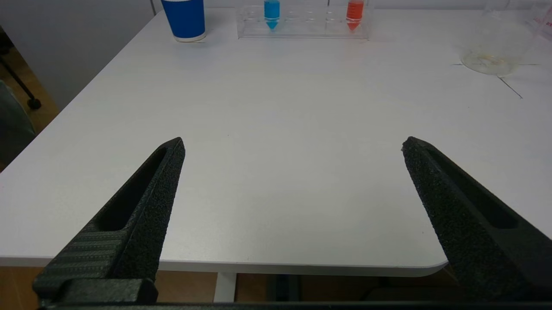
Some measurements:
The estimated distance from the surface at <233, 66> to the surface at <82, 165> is 25.6 cm.
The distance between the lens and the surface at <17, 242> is 22.9 cm.
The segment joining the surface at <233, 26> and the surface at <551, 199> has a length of 55.5 cm.
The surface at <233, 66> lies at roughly 44.3 cm from the camera.
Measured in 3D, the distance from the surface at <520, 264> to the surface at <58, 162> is 36.6 cm.
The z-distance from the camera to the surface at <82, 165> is 29.0 cm.
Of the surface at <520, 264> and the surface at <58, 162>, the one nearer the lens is the surface at <520, 264>.
